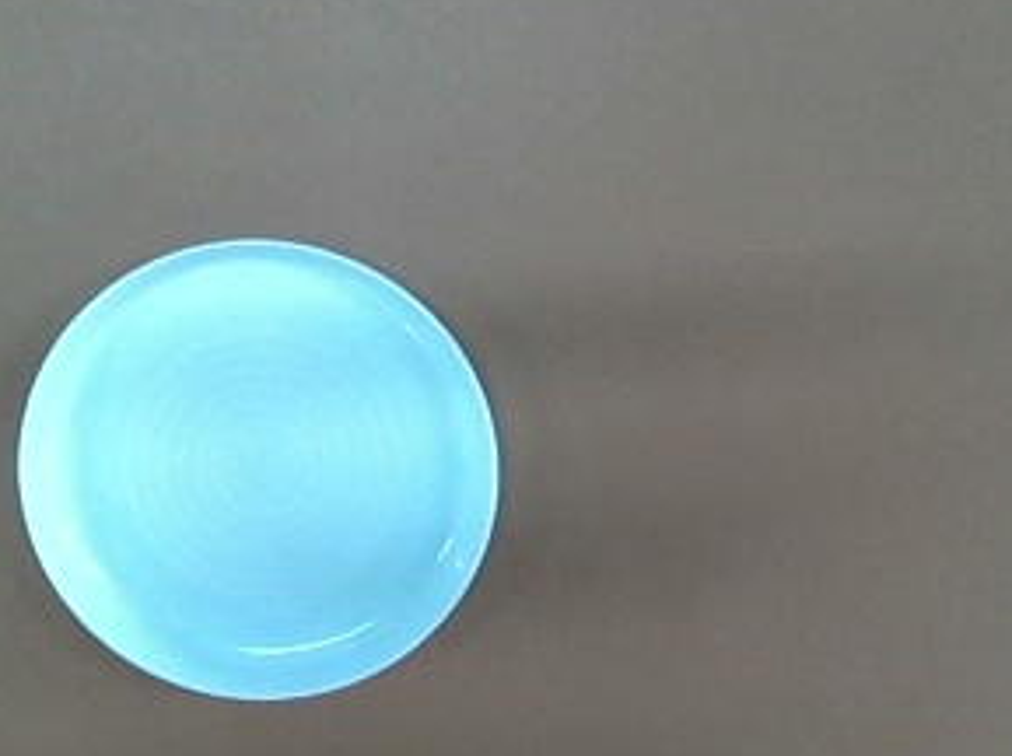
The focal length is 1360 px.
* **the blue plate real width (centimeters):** 18.7
